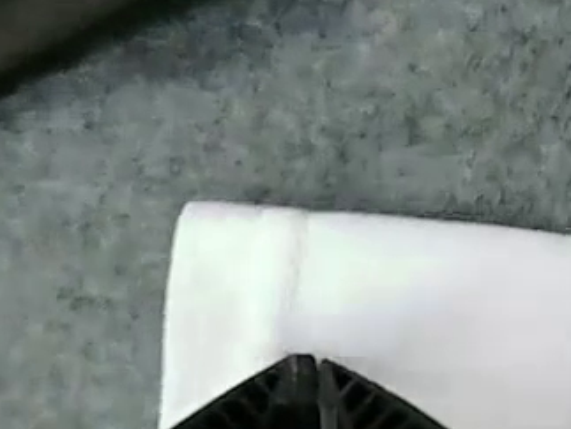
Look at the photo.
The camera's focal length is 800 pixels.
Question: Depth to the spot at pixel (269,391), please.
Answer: Around 11.8 cm

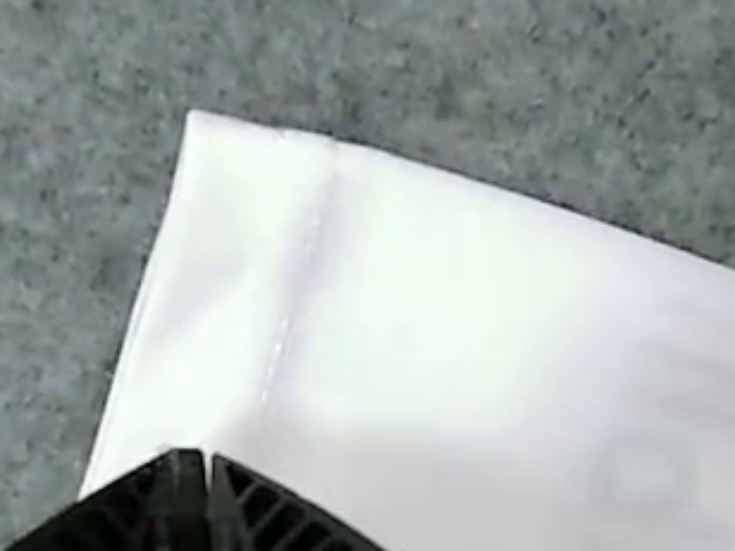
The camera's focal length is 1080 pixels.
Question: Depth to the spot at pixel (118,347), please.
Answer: Around 14.0 cm

